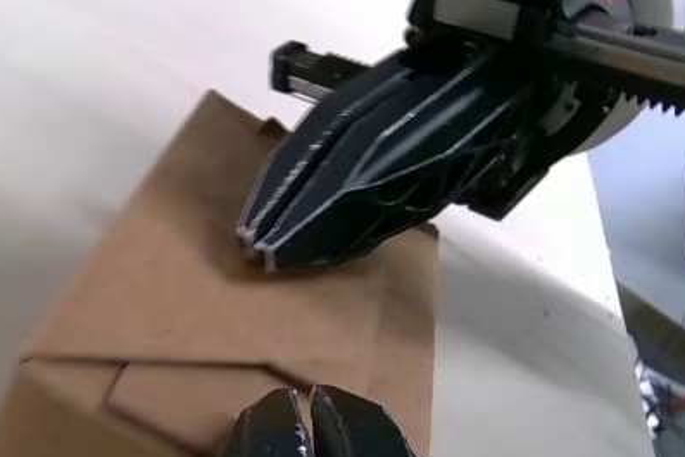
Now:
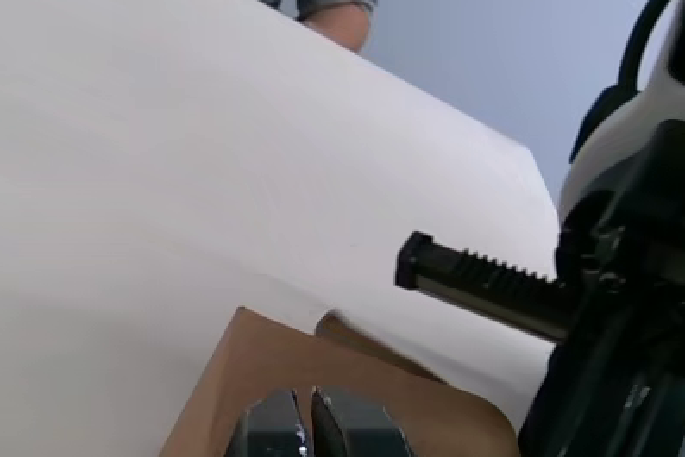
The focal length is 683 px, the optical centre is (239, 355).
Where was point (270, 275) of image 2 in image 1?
hidden
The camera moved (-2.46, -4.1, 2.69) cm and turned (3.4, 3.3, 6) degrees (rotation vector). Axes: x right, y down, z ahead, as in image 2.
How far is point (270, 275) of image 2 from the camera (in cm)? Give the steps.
In image 1: hidden, so can't triangulate
Depth by eye ~ 24.8 cm
